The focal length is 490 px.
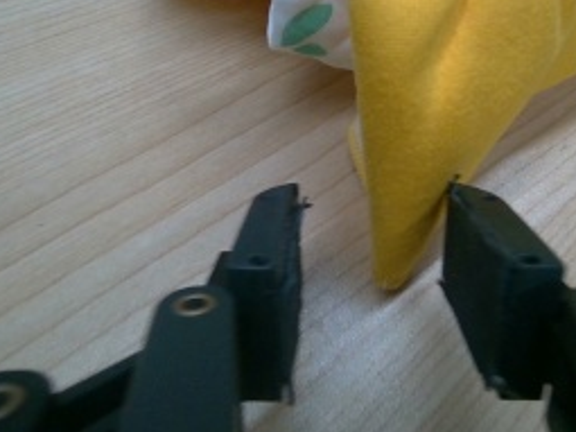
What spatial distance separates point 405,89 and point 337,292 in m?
0.054

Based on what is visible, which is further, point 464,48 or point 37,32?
point 37,32

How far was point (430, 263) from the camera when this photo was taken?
0.348ft

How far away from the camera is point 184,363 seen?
60mm

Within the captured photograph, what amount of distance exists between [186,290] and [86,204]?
6.9cm

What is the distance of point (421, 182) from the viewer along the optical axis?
88 mm

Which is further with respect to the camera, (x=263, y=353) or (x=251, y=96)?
(x=251, y=96)

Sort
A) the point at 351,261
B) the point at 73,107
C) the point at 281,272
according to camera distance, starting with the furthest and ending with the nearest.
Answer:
the point at 73,107
the point at 351,261
the point at 281,272

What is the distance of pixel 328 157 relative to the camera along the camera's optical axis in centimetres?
13.5

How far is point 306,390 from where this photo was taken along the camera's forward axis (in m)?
0.107

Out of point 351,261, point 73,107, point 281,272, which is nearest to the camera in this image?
point 281,272

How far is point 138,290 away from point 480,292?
0.255ft

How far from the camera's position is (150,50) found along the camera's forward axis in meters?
0.154

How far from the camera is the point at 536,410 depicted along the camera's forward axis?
10.4 cm

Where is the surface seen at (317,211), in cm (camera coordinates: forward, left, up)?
(12.7, -0.8, 0.1)

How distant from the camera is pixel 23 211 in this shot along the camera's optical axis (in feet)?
0.425

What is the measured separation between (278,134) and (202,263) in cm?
4.2

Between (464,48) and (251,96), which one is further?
(251,96)

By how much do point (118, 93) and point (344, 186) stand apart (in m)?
0.072

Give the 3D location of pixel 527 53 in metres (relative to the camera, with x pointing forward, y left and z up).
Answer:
(0.085, -0.044, 0.030)

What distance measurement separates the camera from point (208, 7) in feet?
0.533

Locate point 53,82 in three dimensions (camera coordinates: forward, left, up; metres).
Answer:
(0.149, 0.070, 0.040)
